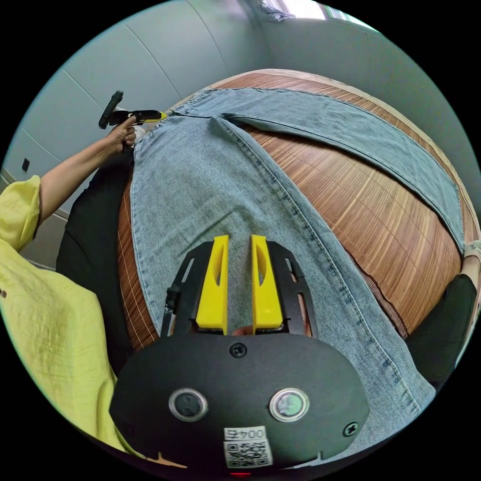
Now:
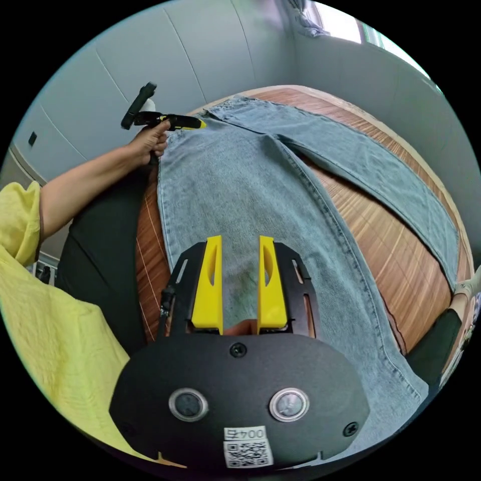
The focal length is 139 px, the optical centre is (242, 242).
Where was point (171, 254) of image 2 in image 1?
[135, 232]
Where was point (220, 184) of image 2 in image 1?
[171, 167]
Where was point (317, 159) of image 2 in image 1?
[257, 124]
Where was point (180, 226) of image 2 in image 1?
[142, 209]
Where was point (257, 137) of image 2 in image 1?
[206, 121]
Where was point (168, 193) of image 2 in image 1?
[137, 186]
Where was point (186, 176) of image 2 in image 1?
[150, 169]
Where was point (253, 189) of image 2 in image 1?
[195, 164]
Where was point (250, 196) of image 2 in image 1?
[191, 170]
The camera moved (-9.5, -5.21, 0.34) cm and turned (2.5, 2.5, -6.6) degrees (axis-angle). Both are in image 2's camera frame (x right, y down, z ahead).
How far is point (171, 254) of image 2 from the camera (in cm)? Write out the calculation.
In image 1: (135, 232)
Lens distortion: too large to triangulate
Estimated depth ≈ 20.7 cm
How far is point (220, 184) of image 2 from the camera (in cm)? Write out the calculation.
In image 1: (171, 167)
Lens distortion: too large to triangulate
Estimated depth ≈ 23.3 cm
